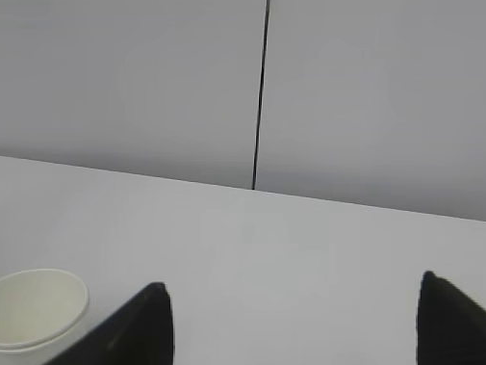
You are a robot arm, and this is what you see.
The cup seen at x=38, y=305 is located 30cm from the end effector's fingertips.
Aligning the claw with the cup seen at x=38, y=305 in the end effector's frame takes 18cm left and 13cm down.
